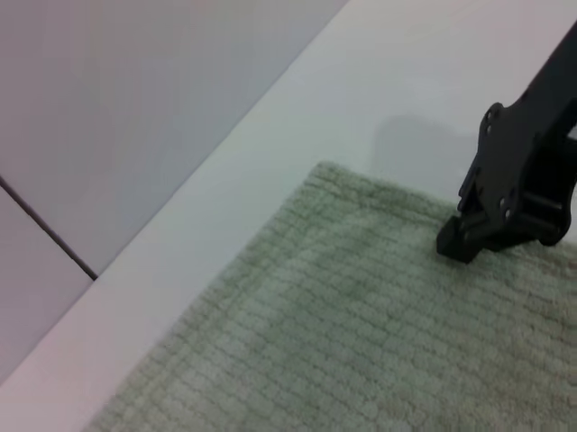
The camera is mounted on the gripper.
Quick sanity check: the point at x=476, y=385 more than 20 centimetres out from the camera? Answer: yes
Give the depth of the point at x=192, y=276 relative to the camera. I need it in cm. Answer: approx. 36.9 centimetres
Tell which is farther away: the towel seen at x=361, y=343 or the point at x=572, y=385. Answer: the towel seen at x=361, y=343
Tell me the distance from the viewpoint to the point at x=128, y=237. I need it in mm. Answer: approx. 409 millimetres
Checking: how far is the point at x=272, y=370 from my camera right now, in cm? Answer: approx. 30.2 centimetres
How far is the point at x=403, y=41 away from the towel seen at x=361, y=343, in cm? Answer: approx. 28.3 centimetres
